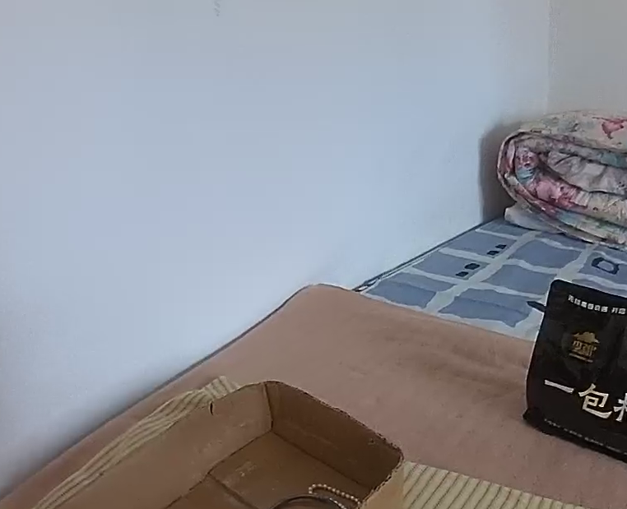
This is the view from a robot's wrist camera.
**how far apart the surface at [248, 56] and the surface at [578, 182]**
82.2 cm or so.

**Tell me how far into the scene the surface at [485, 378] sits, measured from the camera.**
Estimated at 54.6 cm.

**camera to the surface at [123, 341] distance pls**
Maybe 55.8 cm.

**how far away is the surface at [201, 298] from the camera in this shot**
Somewhere near 64.1 cm.

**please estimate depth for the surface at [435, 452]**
The surface at [435, 452] sits about 43.5 cm away.

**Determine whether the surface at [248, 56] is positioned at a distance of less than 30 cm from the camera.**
no

